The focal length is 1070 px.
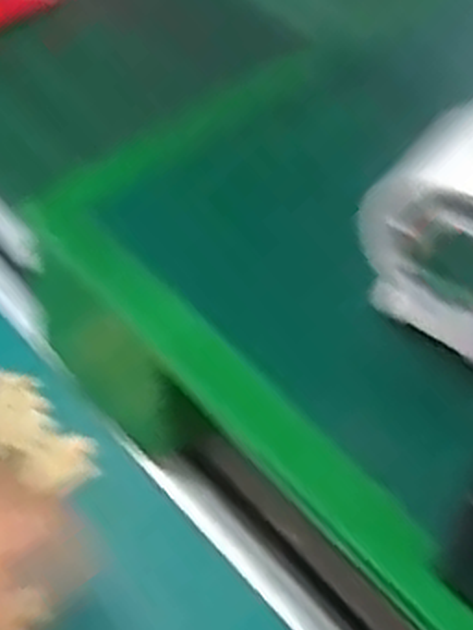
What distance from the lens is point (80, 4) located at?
2.281 ft

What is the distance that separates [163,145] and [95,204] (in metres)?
0.04

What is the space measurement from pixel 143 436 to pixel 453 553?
18.6 cm

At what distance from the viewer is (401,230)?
37.7cm

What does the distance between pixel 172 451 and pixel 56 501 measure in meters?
0.06

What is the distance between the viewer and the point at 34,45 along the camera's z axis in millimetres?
716

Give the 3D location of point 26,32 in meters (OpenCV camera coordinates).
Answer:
(-0.142, -0.191, 0.703)

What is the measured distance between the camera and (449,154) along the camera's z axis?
370 millimetres

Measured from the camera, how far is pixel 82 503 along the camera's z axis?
0.49m

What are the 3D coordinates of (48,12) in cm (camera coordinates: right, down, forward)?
(-12.4, -20.1, 68.8)

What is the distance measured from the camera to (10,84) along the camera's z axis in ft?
2.41

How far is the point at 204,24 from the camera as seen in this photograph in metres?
0.78

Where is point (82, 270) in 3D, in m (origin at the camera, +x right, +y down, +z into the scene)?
(-0.066, -0.019, 0.455)

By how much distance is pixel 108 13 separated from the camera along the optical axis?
73.0cm

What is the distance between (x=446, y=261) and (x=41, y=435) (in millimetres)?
223

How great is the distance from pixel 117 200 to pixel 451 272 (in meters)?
0.16

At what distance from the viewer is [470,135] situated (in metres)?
0.38

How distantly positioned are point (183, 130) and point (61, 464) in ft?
0.54
